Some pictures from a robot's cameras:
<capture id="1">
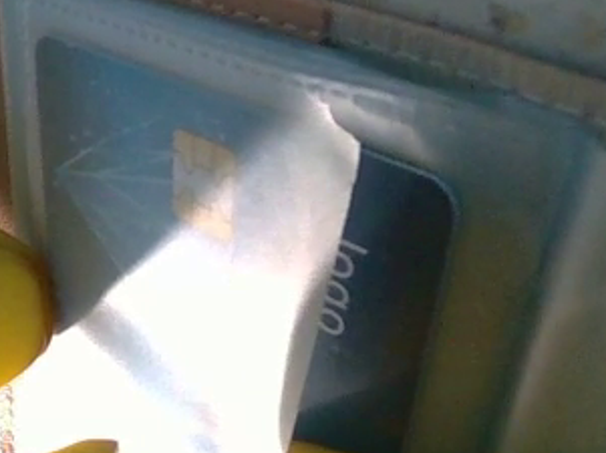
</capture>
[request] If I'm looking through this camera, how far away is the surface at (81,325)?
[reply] Looks like 10.8 cm.
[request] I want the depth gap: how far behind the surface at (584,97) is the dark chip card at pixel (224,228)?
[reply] Close to 2.0 cm.
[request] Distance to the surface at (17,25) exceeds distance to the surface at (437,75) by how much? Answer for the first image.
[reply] The surface at (17,25) sits 2.3 cm further back.
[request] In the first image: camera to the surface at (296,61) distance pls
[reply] Close to 7.3 cm.
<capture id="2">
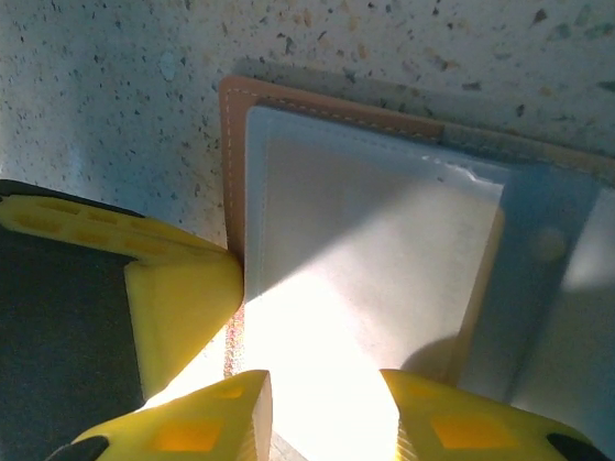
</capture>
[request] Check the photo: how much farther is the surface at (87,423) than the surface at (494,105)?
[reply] Looks like 2.4 cm.
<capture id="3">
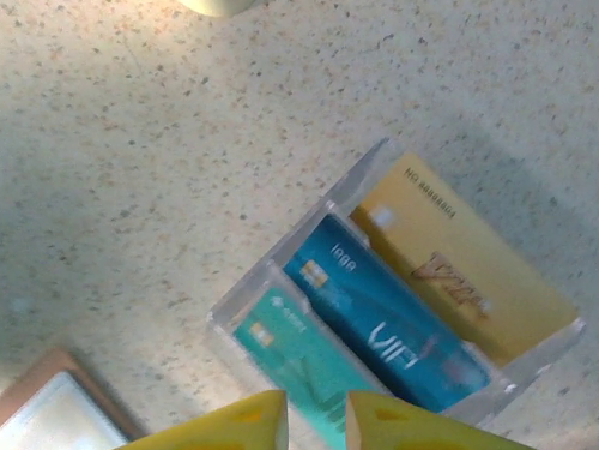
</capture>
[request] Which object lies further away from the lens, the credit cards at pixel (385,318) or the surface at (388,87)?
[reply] The surface at (388,87).
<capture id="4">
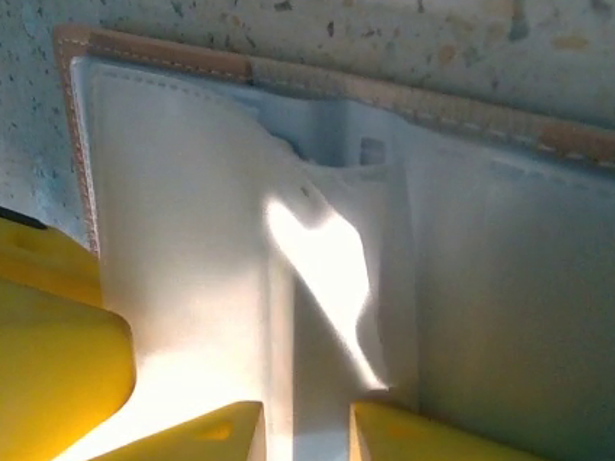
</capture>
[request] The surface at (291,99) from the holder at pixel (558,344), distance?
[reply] The distance is about 4.7 cm.
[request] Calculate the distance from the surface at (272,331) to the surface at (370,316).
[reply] Around 2.1 cm.
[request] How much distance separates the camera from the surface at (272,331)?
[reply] It's roughly 9.7 cm from the lens.
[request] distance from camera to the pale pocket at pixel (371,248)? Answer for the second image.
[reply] Close to 8.6 cm.
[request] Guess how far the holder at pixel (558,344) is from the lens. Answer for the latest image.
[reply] It's roughly 6.5 cm from the lens.
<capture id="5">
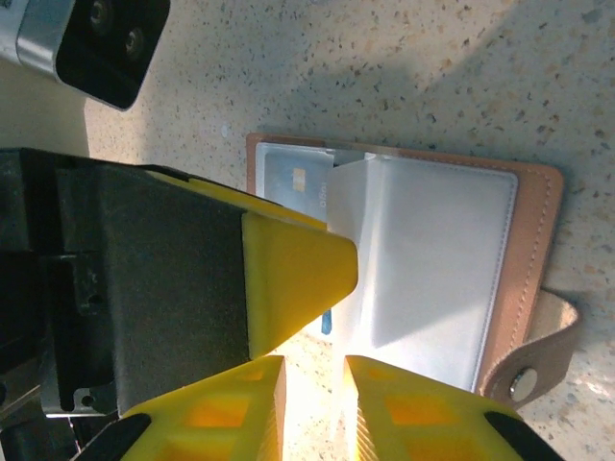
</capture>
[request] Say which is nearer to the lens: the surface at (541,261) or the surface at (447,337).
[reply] The nearer one is the surface at (541,261).
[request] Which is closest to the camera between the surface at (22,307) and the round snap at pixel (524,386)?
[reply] The surface at (22,307) is the nearer one.
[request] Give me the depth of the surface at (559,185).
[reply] Close to 11.2 cm.
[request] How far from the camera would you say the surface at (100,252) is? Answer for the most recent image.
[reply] Roughly 8.8 cm from the viewpoint.
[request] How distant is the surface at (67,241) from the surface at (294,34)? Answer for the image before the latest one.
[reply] 7.0 cm
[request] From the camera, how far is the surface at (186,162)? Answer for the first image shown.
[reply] The depth is 8.3 cm.
